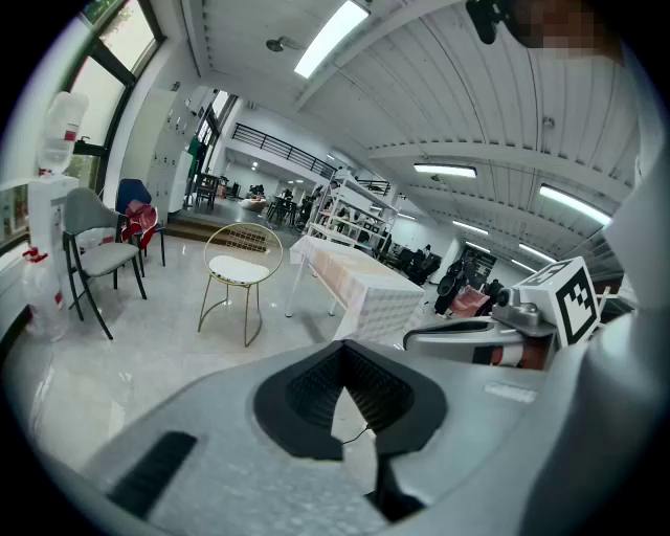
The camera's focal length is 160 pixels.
- Is the spot at pixel (213,349) nearer than 30 centimeters to the camera or not?
= Nope
- which is nearer, the spot at pixel (479,341) or the spot at pixel (215,345)
= spot at pixel (479,341)
- How far into the scene is the spot at pixel (405,291), counting from the camera? Report lengths in centimetres. A rough figure will do. Just the number.
= 81
- The spot at pixel (280,292) and the spot at pixel (259,217): how much farther off is the second one? Report lengths in centimetres. A rough figure will do. Just the number.
= 233
